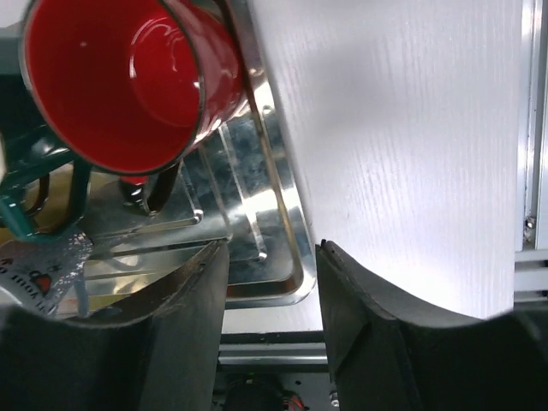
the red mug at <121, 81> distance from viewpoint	206 millimeters
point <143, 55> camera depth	211 millimeters
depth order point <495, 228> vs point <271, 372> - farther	point <271, 372>
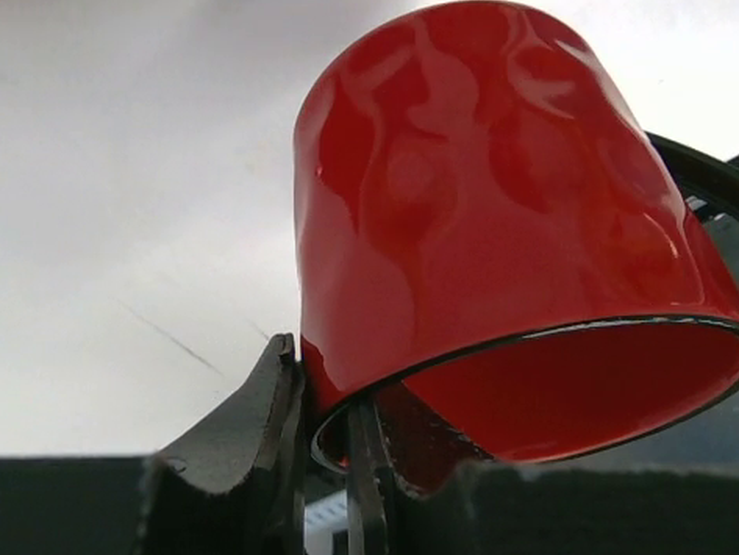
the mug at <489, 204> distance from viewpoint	100 millimeters
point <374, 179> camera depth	112 millimeters
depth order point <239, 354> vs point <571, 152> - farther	point <239, 354>
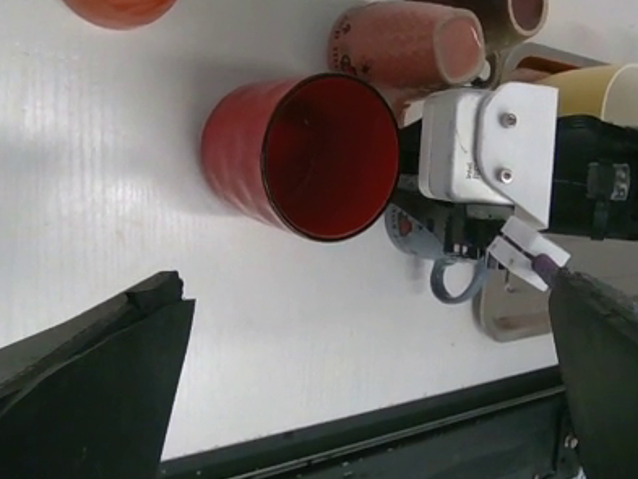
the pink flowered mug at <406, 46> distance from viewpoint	363 millimeters
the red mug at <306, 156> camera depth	412 millimeters
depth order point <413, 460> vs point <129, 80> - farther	point <413, 460>
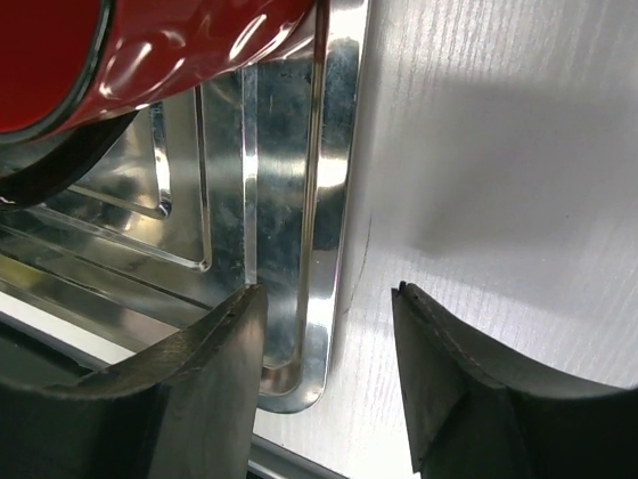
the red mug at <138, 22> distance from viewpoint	67 millimeters
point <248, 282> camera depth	199 millimeters
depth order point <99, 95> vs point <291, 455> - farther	point <291, 455>
